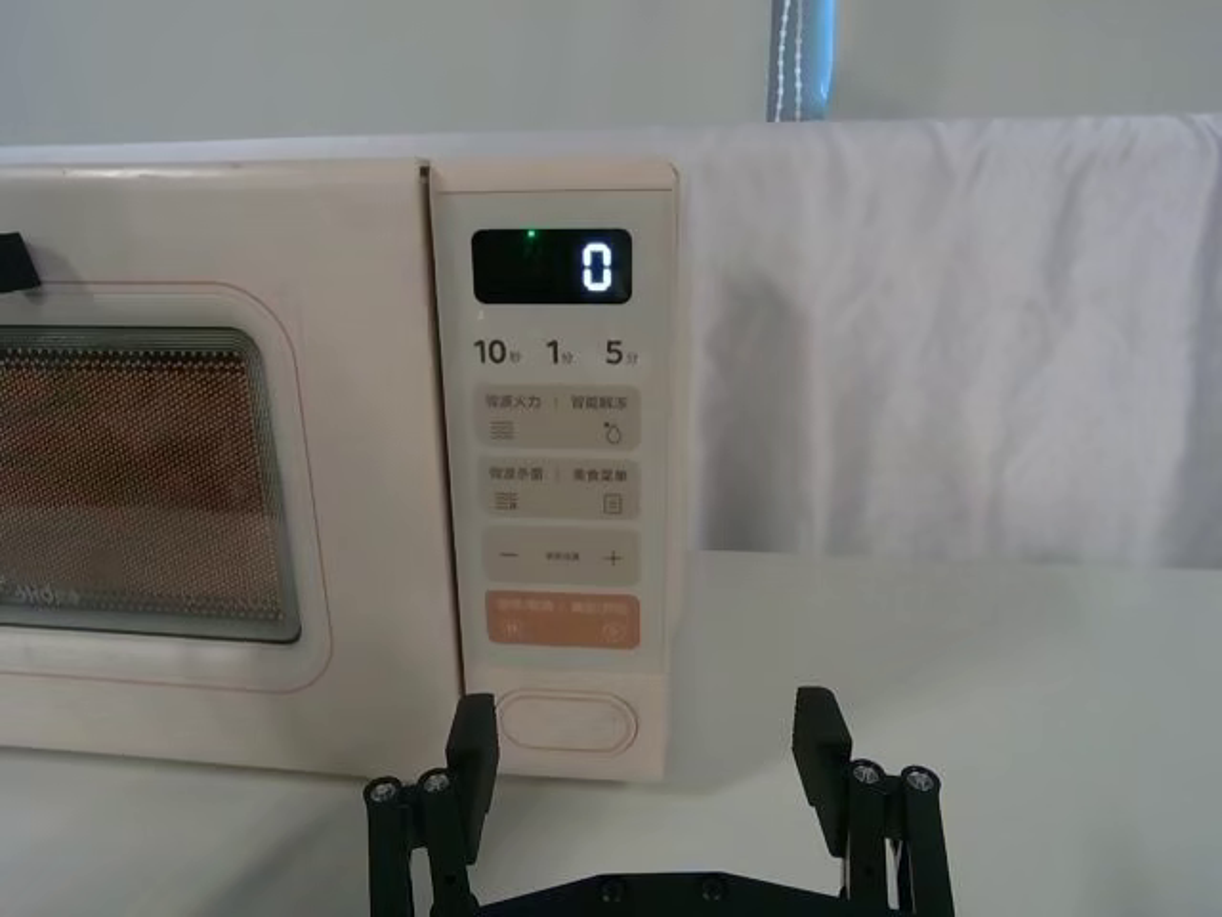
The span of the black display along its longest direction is 0.05 meters.
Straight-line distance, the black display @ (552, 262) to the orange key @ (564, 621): 0.13 meters.
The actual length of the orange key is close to 0.06 meters.
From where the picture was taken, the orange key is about 0.29 meters away.
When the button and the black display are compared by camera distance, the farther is the button.
